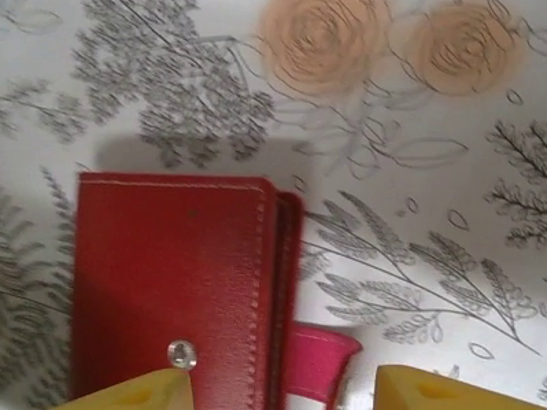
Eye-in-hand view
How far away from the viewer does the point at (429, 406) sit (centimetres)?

7.5 centimetres.

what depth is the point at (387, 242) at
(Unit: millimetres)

158 millimetres.

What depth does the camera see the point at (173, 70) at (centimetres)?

18.0 centimetres.

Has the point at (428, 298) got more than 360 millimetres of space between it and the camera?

No.

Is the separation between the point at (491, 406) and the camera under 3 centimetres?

No.

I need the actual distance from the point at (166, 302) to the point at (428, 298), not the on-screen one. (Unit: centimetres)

7.7 centimetres.

